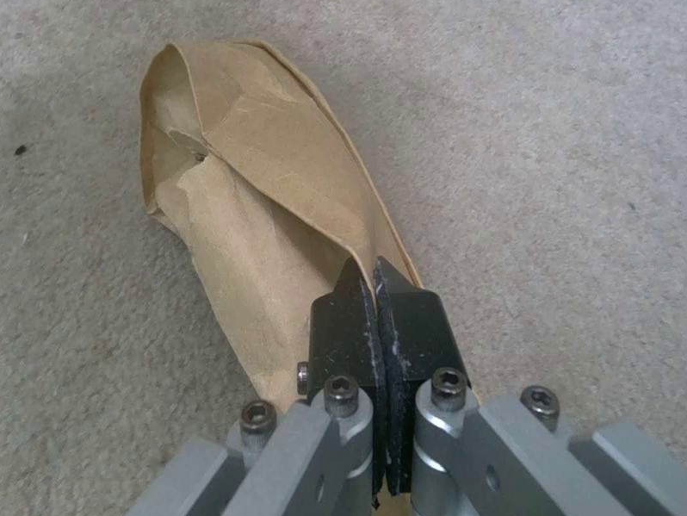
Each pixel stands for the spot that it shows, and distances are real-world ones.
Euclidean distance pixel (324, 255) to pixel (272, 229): 20 mm
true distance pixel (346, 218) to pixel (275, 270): 29 mm
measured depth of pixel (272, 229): 151 mm
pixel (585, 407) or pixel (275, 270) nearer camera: pixel (275, 270)
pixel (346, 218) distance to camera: 146 mm
